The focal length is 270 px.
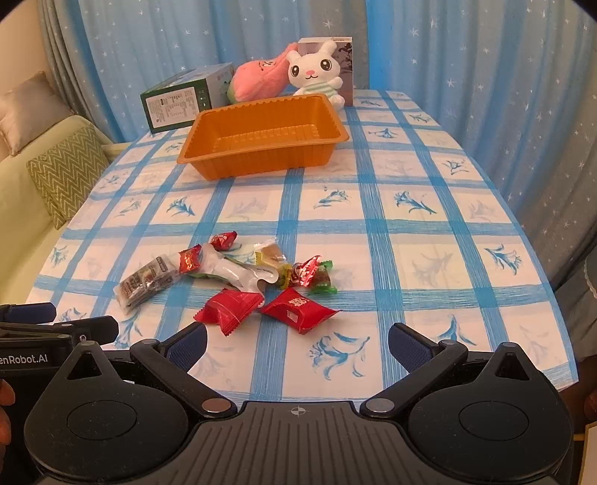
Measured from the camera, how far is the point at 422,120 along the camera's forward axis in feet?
1.863

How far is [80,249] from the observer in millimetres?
373

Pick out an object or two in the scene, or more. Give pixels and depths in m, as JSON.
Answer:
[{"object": "orange ribbed plastic tray", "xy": [209, 131], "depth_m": 0.524}, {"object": "white plush rabbit", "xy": [317, 75], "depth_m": 0.527}]

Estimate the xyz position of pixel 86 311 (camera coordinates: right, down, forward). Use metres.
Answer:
(-0.286, 0.072, 0.292)

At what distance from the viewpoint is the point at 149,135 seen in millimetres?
653

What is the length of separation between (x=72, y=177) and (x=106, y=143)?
0.393 m

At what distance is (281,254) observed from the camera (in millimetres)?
319

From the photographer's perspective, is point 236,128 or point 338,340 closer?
point 338,340

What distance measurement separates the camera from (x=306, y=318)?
240 mm

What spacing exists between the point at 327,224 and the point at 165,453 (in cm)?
33.7

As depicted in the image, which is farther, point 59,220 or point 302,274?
point 59,220

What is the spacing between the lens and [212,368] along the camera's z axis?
24.3 cm

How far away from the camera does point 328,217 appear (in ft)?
1.207

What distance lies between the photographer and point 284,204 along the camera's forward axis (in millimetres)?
395

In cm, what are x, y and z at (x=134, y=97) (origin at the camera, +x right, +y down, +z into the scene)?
(-80.1, -78.8, 102.8)

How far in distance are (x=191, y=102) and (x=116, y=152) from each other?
84.3 centimetres

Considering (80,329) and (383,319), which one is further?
(383,319)

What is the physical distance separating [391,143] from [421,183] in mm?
137
